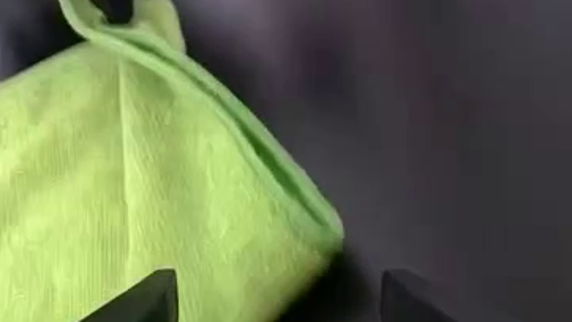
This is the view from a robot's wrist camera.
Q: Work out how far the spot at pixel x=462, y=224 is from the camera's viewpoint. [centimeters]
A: Approx. 14.8 cm.
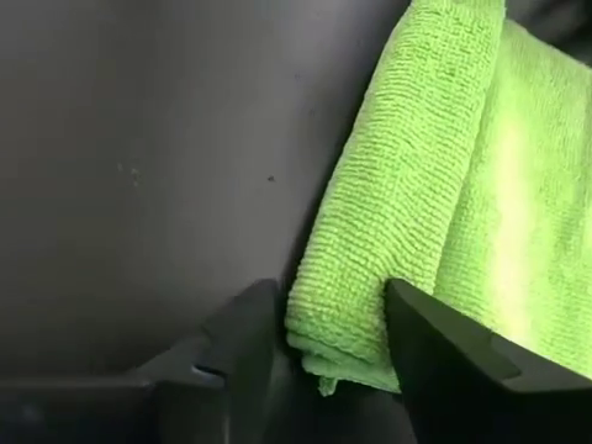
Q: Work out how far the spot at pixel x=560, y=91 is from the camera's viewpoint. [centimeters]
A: Approx. 16.3 cm.
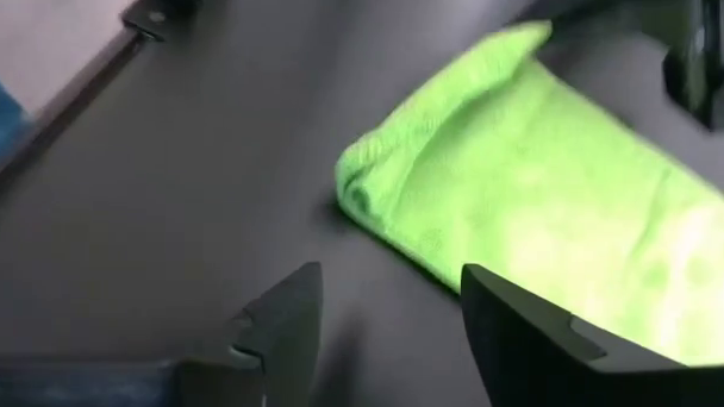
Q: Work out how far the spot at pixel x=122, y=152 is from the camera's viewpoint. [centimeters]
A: Approx. 15.7 cm.
